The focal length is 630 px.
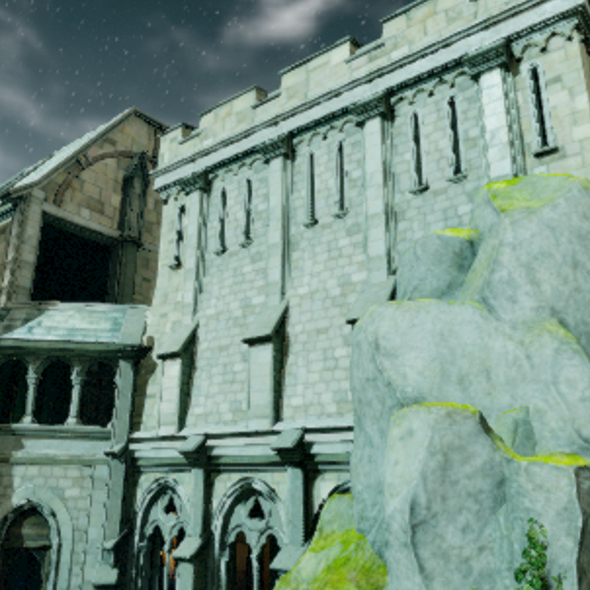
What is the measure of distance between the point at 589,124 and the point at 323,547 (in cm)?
1011

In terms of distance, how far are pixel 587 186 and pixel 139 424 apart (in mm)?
13532

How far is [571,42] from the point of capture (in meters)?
13.6

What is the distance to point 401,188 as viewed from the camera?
606 inches

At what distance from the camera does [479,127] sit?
47.1ft

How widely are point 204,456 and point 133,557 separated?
412 cm

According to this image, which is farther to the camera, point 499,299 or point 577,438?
point 499,299

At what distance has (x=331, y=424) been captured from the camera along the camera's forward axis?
46.5ft

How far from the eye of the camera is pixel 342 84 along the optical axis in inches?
667

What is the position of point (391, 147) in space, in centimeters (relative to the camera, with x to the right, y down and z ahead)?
(241, -373, 1579)

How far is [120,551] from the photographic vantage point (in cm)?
1754

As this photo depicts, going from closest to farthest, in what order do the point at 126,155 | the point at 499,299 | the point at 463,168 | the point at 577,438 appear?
the point at 577,438 < the point at 499,299 < the point at 463,168 < the point at 126,155

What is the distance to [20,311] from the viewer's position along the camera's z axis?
2029 cm

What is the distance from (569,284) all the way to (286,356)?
7.07m

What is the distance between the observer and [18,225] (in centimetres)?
2151

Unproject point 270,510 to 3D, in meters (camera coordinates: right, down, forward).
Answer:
(-0.62, 5.23, 15.33)

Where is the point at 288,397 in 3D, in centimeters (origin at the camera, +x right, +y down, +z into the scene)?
(-19, 251, 1550)

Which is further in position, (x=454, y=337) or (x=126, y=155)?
(x=126, y=155)

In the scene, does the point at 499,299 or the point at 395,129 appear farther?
the point at 395,129

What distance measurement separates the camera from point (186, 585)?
15359mm

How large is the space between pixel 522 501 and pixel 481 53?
9.79 m

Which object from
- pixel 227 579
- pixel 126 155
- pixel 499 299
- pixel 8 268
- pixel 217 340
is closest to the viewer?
pixel 499 299

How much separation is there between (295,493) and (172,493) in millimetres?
4800
